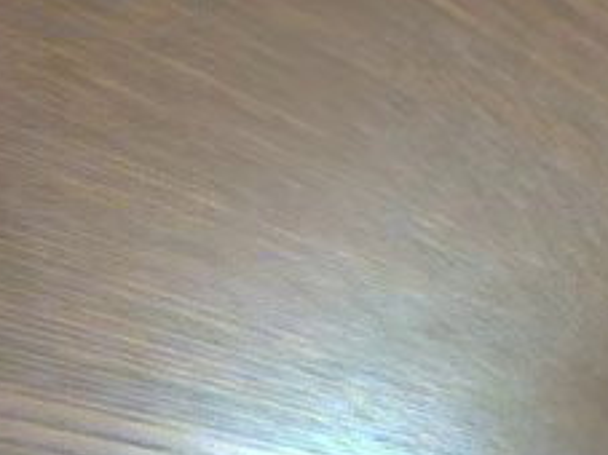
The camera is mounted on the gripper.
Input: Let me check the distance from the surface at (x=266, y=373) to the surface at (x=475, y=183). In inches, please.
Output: ~3.2 inches
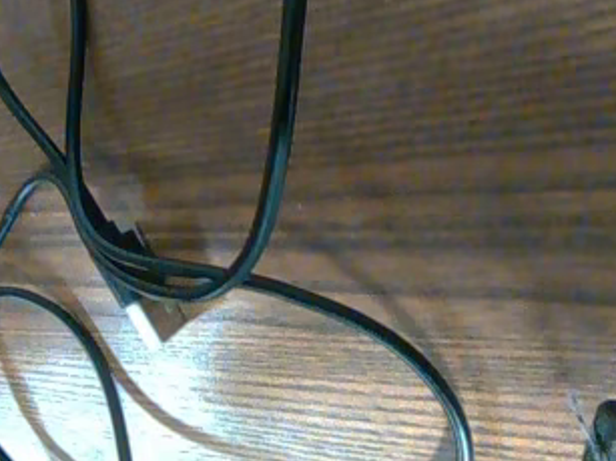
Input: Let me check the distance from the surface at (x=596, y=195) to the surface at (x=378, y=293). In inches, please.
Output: ~1.9 inches
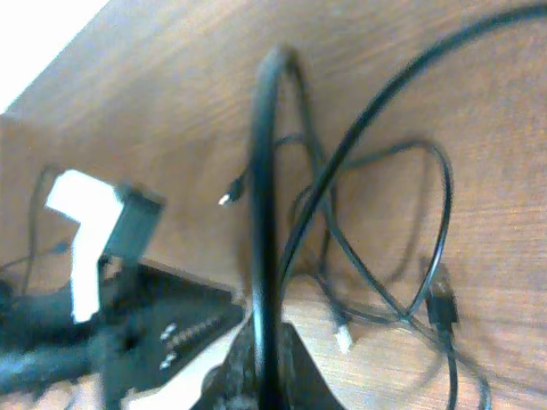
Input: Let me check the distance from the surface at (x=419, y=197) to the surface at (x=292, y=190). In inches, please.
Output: ~3.5 inches
